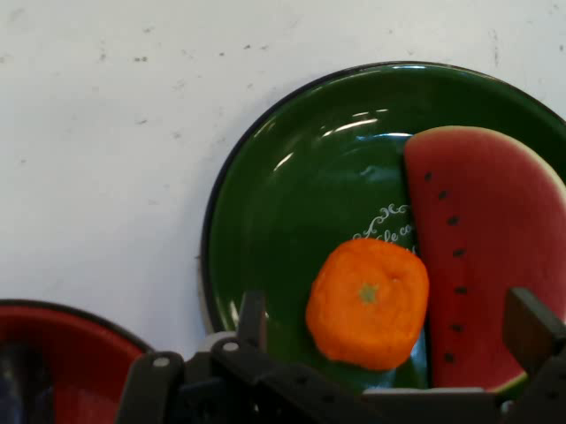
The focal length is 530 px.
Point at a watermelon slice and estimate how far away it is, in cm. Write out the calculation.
Position in the image: (488, 200)
Endpoints: (479, 128), (511, 384)
Apparent size = √((511 − 479)² + (384 − 128)²) = 258 px
Real size ≈ 13.3 cm
Distance = focal length × real size / apparent size = 530 × 13.3 / 258 = 27.3 cm
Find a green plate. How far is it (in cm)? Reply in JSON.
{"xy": [311, 180], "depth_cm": 32.2}
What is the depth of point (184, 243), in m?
0.312
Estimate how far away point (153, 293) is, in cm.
30.1
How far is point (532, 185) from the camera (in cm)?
26.4
